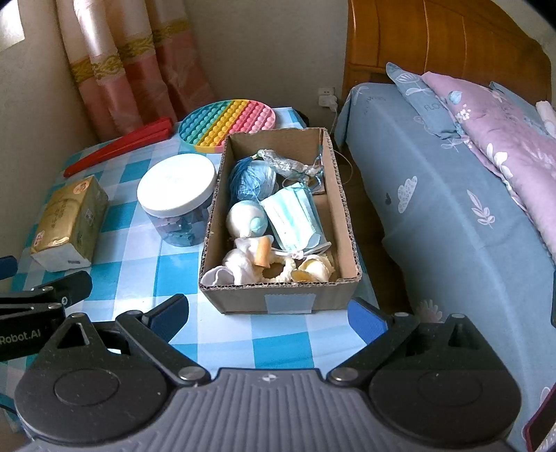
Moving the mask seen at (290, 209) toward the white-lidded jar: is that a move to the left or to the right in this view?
left
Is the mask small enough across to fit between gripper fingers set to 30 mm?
no
